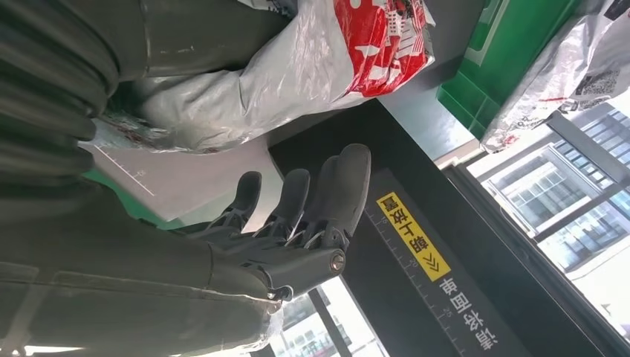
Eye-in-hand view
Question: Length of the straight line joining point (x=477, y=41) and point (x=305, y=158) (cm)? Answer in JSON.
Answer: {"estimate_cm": 18.9}

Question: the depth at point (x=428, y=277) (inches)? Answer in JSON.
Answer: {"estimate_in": 8.2}

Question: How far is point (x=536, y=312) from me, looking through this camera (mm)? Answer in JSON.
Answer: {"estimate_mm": 193}

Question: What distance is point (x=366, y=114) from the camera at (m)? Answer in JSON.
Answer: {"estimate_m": 0.269}

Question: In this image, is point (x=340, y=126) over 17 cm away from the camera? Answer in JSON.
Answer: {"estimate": true}

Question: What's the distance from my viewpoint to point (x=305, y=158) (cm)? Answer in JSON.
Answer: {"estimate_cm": 25.9}

